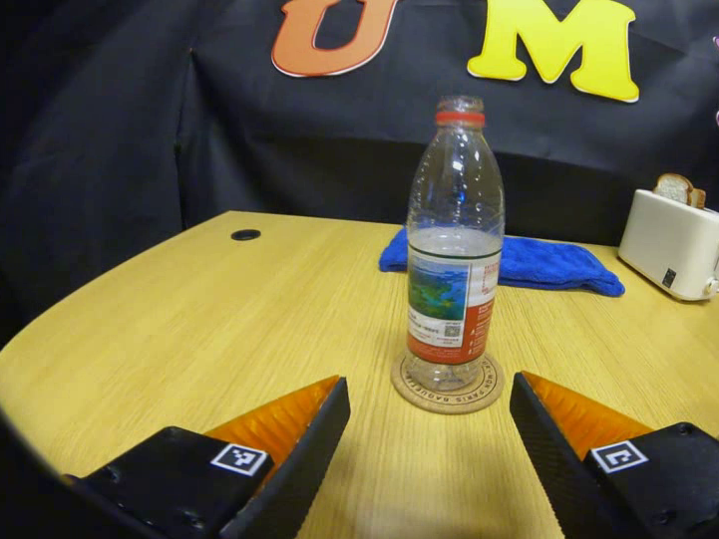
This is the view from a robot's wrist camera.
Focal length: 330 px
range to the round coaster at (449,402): 187 millimeters
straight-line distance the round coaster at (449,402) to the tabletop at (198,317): 242 millimeters
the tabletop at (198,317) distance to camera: 285 millimeters
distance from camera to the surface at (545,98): 398 millimeters
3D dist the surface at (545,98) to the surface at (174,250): 678 millimeters
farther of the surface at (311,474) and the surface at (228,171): the surface at (228,171)
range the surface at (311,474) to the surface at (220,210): 720 millimeters
